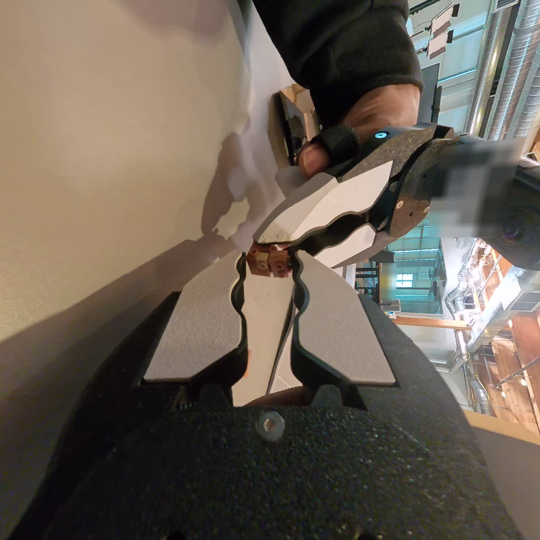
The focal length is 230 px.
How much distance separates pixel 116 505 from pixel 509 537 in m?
0.069

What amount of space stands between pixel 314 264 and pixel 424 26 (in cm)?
575.7

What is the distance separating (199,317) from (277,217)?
0.245 ft

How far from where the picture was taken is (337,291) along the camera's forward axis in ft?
0.314

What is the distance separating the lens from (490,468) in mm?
417

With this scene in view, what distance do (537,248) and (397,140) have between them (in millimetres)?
94

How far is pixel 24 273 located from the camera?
0.079 meters

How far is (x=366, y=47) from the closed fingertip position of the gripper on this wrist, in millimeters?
181

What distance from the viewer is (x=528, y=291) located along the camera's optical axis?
327.6 centimetres

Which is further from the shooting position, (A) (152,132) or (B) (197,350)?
(A) (152,132)

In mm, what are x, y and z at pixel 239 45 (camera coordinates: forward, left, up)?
(201, 27, 199)

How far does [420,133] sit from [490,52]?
6445 millimetres

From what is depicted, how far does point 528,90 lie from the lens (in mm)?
3278

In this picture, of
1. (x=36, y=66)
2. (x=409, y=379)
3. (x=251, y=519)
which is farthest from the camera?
(x=36, y=66)

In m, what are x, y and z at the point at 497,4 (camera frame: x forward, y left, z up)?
(3.610, -3.632, 4.223)

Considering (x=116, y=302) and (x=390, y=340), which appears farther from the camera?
(x=116, y=302)

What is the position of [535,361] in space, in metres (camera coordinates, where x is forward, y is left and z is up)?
(3.621, -4.242, -1.463)

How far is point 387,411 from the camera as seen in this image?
2.21 inches

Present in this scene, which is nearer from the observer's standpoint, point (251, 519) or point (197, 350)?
point (251, 519)

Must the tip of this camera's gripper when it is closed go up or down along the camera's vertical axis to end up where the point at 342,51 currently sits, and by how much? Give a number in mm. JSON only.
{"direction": "up", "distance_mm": 163}

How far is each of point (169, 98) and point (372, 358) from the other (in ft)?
0.563

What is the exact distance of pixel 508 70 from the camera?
11.526 feet

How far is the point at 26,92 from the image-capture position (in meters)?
0.081

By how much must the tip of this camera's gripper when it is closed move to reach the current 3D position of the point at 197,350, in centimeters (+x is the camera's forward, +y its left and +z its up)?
(-7.4, 2.2, -3.5)

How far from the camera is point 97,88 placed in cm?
10.1

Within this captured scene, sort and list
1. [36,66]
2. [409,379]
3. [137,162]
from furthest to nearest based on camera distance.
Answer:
[137,162], [36,66], [409,379]

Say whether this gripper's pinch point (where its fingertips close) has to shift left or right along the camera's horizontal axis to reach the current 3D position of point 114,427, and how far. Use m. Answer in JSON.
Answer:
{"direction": "left", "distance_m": 0.036}
